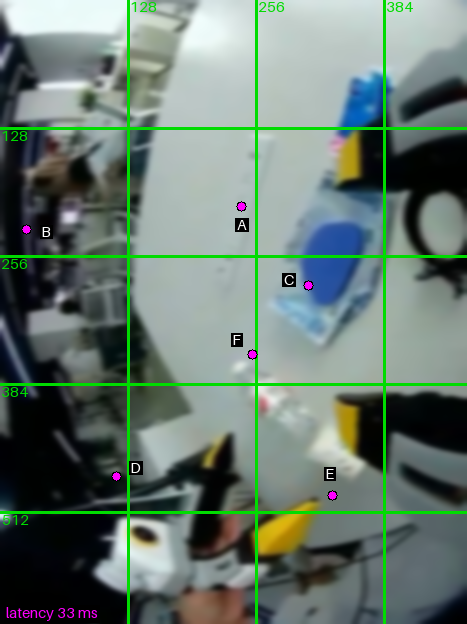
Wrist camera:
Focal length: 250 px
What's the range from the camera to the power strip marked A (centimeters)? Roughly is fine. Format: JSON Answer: {"value_cm": 41}
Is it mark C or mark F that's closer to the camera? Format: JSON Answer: {"value": "mark C"}
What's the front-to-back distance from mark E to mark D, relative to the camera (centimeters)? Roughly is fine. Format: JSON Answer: {"value_cm": 338}
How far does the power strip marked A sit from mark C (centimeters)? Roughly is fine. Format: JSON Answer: {"value_cm": 20}
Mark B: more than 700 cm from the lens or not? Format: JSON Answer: {"value": false}
